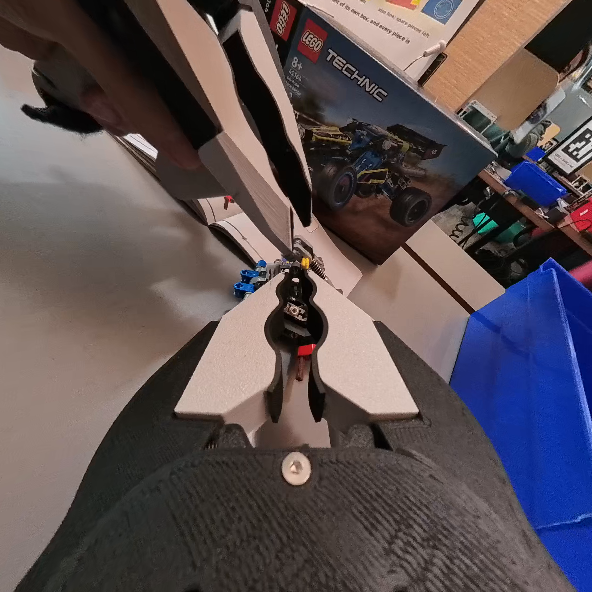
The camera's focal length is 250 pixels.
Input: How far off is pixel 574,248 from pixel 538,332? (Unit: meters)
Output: 1.499
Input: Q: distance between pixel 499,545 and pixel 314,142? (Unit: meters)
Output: 0.280
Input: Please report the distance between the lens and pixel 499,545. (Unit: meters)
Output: 0.041
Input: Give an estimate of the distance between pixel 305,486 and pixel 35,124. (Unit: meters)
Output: 0.306
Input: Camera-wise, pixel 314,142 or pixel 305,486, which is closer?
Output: pixel 305,486
